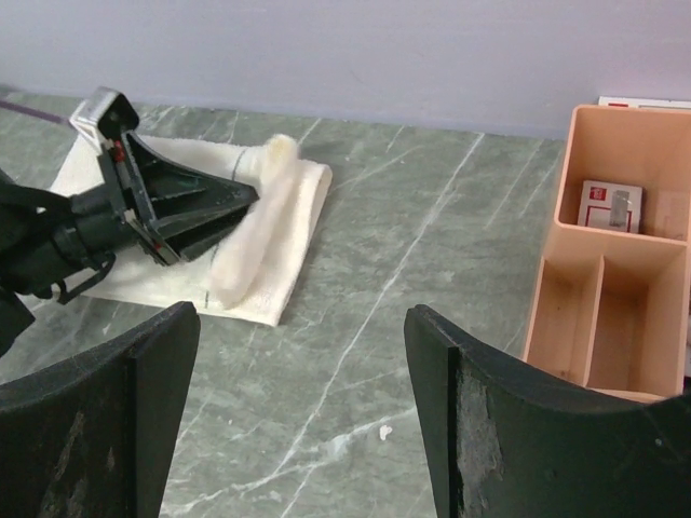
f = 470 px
### Looking at this photo, what's the depth of pixel 343,141 (m)? Round it.
0.43

### Is the distance from the camera to pixel 663,77 greater than the distance to pixel 123,262? Yes or no?
No

### How far off is pixel 64,399 from whoever took this picture (m)? Round it.
0.07

